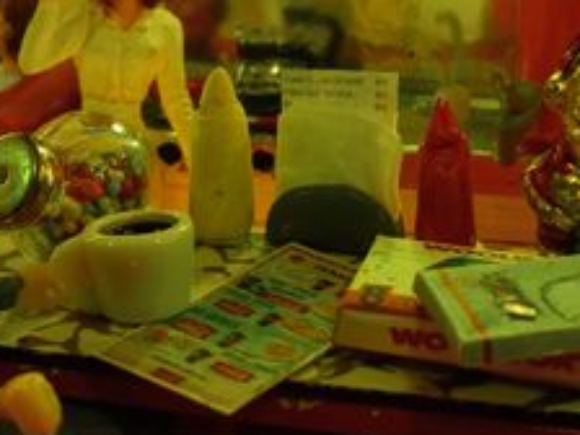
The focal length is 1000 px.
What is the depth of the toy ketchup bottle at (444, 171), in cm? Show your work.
Edge pixels: (445, 97), (444, 245)
Real size: about 3.9 cm
Apparent size = sqrt((445 - 444)^2 + (245 - 97)^2) = 148 px
Distance from the camera = focal length * real size / apparent size = 1000 * 3.9 / 148 = 26.4 cm
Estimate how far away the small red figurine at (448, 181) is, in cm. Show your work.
Edge pixels: (445, 97), (444, 245)
Real size: about 3.9 cm
Apparent size = sqrt((445 - 444)^2 + (245 - 97)^2) = 148 px
Distance from the camera = focal length * real size / apparent size = 1000 * 3.9 / 148 = 26.4 cm
